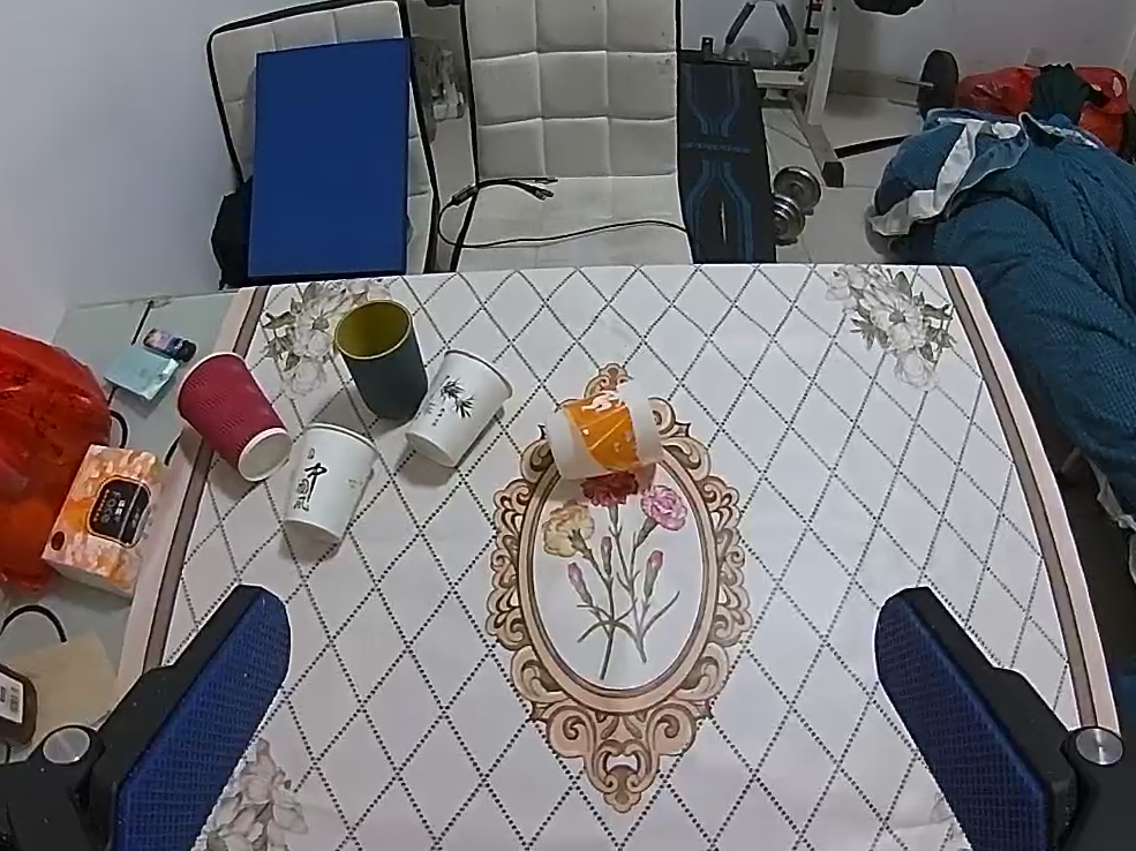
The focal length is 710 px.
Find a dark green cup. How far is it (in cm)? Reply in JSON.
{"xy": [380, 356], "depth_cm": 59.2}
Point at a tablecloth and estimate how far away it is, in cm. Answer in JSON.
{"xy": [839, 528], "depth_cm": 58.9}
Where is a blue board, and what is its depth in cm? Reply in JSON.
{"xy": [326, 159], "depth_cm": 116.5}
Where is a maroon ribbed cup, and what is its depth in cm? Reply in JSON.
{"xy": [230, 415], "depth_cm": 59.8}
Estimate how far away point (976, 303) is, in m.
0.751
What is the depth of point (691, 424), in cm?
66.5
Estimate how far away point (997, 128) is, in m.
1.572
